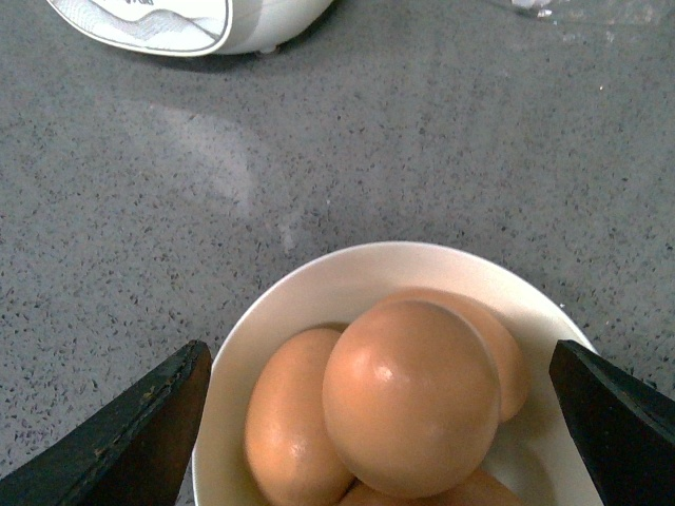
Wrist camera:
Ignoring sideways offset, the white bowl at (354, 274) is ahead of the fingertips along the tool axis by 5 centimeters.
